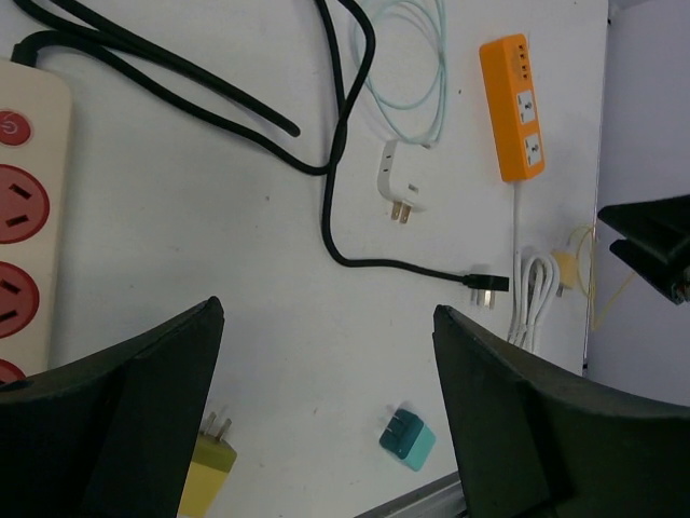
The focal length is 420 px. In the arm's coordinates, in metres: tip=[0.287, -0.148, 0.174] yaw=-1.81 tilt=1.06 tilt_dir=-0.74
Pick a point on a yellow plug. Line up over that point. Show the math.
Yellow plug: pixel (214, 458)
Spot straight below the gripper: (173, 284)
Gap right in the picture ≈ 0.019 m
Gap up in the picture ≈ -0.113 m
Picture right, in the arm's axes = (cos(yaw), sin(yaw)) = (cos(-1.81), sin(-1.81)) = (-0.237, -0.972)
Picture up, in the arm's axes = (-sin(yaw), cos(yaw)) = (0.972, -0.237)
Move = gap right × picture right + gap up × picture up = 0.019 × (-0.237, -0.972) + (-0.113) × (0.972, -0.237) = (-0.114, 0.008) m
Goal = tip + move = (0.287, -0.148) + (-0.114, 0.008) = (0.173, -0.140) m
Length of the move = √((-0.114)² + 0.008²) = 0.114 m
Lined up already (within 0.02 m)? 0.114 ≥ 0.02, so no
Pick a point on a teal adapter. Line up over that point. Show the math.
Teal adapter: pixel (408, 437)
Spot straight below the gripper: (173, 284)
Gap right in the picture ≈ 0.210 m
Gap up in the picture ≈ -0.151 m
Picture right, in the arm's axes = (cos(yaw), sin(yaw)) = (cos(-1.81), sin(-1.81)) = (-0.237, -0.972)
Picture up, in the arm's axes = (-sin(yaw), cos(yaw)) = (0.972, -0.237)
Move = gap right × picture right + gap up × picture up = 0.210 × (-0.237, -0.972) + (-0.151) × (0.972, -0.237) = (-0.197, -0.168) m
Goal = tip + move = (0.287, -0.148) + (-0.197, -0.168) = (0.090, -0.316) m
Length of the move = √((-0.197)² + (-0.168)²) = 0.259 m
Lined up already (within 0.02 m)? 0.259 ≥ 0.02, so no
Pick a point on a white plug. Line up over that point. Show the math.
White plug: pixel (401, 188)
Spot straight below the gripper: (173, 284)
Gap right in the picture ≈ 0.196 m
Gap up in the picture ≈ 0.081 m
Picture right, in the arm's axes = (cos(yaw), sin(yaw)) = (cos(-1.81), sin(-1.81)) = (-0.237, -0.972)
Picture up, in the arm's axes = (-sin(yaw), cos(yaw)) = (0.972, -0.237)
Move = gap right × picture right + gap up × picture up = 0.196 × (-0.237, -0.972) + 0.081 × (0.972, -0.237) = (0.032, -0.210) m
Goal = tip + move = (0.287, -0.148) + (0.032, -0.210) = (0.319, -0.358) m
Length of the move = √(0.032² + (-0.210)²) = 0.212 m
Lined up already (within 0.02 m)? 0.212 ≥ 0.02, so no
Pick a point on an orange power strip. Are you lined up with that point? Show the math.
Orange power strip: pixel (507, 69)
Spot straight below the gripper: (173, 284)
Gap right in the picture ≈ 0.336 m
Gap up in the picture ≈ 0.222 m
Picture right, in the arm's axes = (cos(yaw), sin(yaw)) = (cos(-1.81), sin(-1.81)) = (-0.237, -0.972)
Picture up, in the arm's axes = (-sin(yaw), cos(yaw)) = (0.972, -0.237)
Move = gap right × picture right + gap up × picture up = 0.336 × (-0.237, -0.972) + 0.222 × (0.972, -0.237) = (0.136, -0.379) m
Goal = tip + move = (0.287, -0.148) + (0.136, -0.379) = (0.423, -0.527) m
Length of the move = √(0.136² + (-0.379)²) = 0.403 m
Lined up (within 0.02 m)? 0.403 ≥ 0.02, so no
